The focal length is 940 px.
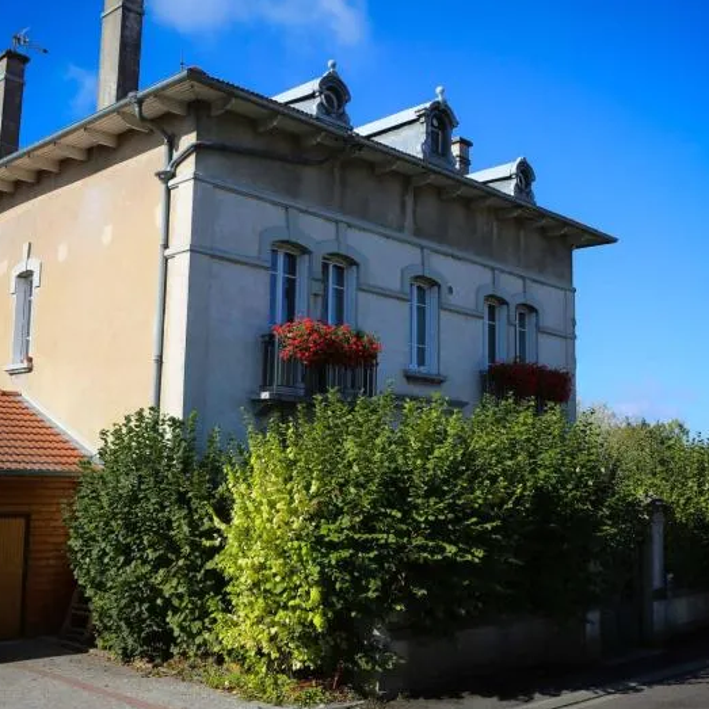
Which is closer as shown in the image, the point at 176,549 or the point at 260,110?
the point at 176,549

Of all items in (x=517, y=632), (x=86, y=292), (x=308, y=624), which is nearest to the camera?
(x=308, y=624)

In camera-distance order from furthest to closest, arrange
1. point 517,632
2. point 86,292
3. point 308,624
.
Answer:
point 86,292, point 517,632, point 308,624

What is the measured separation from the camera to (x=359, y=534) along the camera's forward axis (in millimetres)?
10266

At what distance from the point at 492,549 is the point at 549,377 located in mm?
7734

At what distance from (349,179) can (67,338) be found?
5400mm

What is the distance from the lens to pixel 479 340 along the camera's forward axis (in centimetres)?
1815

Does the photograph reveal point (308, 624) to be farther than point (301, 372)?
No

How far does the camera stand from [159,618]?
11984 mm

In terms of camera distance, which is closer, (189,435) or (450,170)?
(189,435)

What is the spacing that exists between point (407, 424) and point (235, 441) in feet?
9.22

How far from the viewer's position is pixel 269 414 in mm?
14258

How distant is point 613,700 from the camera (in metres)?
10.9

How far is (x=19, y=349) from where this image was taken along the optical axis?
55.5ft

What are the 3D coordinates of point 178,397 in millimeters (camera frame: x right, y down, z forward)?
(-2492, 613, 13384)

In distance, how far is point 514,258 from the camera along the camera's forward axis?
63.3 ft

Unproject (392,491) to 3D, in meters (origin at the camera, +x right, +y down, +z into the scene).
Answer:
(0.43, 1.55, 10.66)

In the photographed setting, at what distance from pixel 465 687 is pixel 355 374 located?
526 centimetres

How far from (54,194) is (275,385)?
5.75 m

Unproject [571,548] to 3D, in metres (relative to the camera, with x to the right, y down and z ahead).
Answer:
(2.82, 2.52, 12.21)

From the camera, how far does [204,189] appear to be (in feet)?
45.4

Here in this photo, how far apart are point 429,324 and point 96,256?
6005mm

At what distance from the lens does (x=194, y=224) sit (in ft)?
44.9
